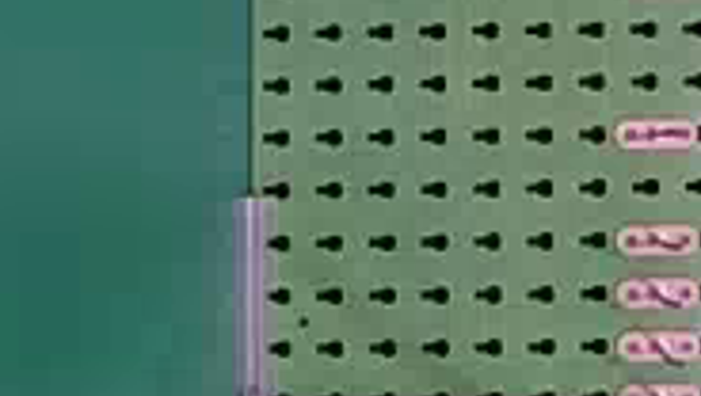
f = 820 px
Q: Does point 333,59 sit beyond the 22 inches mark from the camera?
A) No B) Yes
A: B
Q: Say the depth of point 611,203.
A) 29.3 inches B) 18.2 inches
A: A
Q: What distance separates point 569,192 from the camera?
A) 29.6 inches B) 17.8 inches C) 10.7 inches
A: A
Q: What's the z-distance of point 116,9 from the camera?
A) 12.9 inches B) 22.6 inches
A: B
